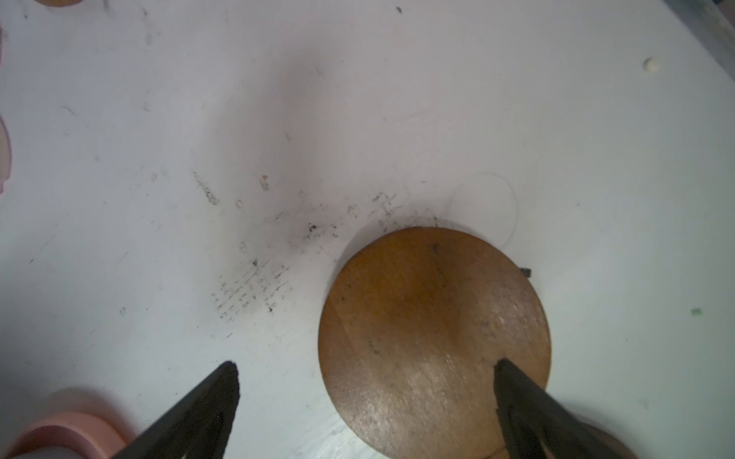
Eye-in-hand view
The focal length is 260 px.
distance camera to the brown coaster at <429, 310> (mm): 123
dist the brown coaster at <429, 310> to the surface at <481, 160> (mm): 73
the surface at <655, 349> depth value (mm): 123
the surface at <357, 196> depth (from camera) (mm): 132
